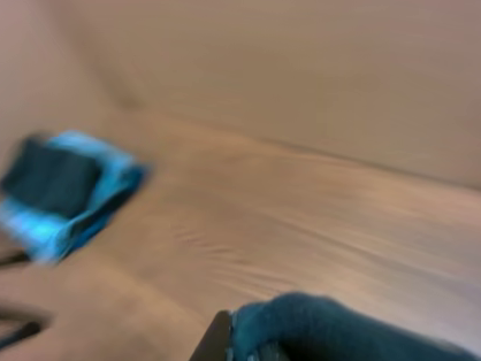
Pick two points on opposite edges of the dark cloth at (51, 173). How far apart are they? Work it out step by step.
Real size: about 13.7 cm
Endpoints: (36, 209), (62, 149)
Size in pixels = sqrt((62 - 36)^2 + (209 - 149)^2) = 65 px
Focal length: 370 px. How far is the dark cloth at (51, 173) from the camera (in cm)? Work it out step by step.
Distance from the camera = focal length * real size / size in pixels = 370 * 13.7 / 65 = 78.0 cm
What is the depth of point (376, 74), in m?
0.520
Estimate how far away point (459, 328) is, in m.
0.463
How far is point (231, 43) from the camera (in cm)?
64.4
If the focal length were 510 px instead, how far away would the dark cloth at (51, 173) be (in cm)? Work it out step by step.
Distance from the camera = focal length * real size / size in pixels = 510 * 13.7 / 65 = 107.5 cm
